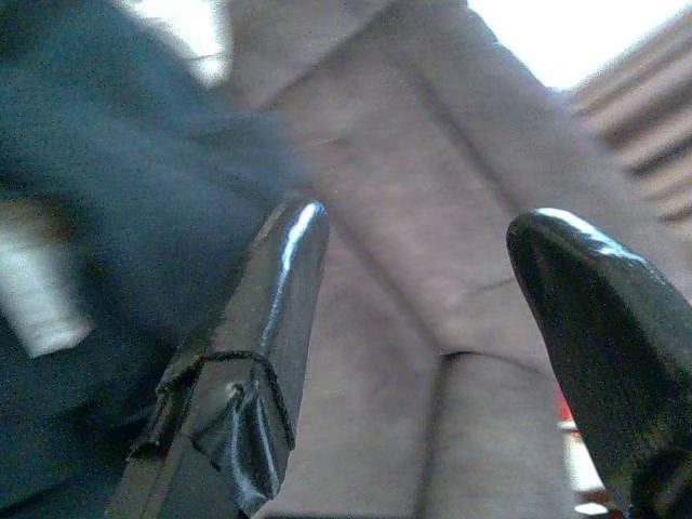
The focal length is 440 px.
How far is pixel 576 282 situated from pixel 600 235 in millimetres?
12

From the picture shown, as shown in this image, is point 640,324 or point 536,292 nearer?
point 640,324

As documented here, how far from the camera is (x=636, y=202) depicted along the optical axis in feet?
2.947

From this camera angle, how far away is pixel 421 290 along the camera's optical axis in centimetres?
90.9

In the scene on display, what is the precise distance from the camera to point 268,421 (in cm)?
6.2

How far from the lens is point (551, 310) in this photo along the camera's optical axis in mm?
83

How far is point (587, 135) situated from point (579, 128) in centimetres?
2.5

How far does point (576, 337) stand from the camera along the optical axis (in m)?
0.074

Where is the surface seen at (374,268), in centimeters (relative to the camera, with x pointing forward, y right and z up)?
(90.2, 5.3, -2.7)

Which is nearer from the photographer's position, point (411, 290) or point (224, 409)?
point (224, 409)

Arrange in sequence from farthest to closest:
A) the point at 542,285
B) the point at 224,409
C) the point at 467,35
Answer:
the point at 467,35, the point at 542,285, the point at 224,409

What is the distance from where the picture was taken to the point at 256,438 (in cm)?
6.0

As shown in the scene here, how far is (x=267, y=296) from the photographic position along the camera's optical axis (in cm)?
6.5

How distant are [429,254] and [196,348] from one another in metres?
0.855

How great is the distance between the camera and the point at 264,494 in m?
0.065

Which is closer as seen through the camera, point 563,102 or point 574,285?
point 574,285

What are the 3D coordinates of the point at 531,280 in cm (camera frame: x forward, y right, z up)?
(9.1, 3.7, -0.5)

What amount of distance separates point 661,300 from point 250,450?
61 millimetres

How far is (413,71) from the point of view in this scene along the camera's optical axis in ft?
2.864

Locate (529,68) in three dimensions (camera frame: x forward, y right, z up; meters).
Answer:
(0.888, 0.363, 0.377)

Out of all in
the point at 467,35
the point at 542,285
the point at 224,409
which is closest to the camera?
the point at 224,409

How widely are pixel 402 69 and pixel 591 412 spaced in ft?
2.950

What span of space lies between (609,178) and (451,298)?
39.8 cm
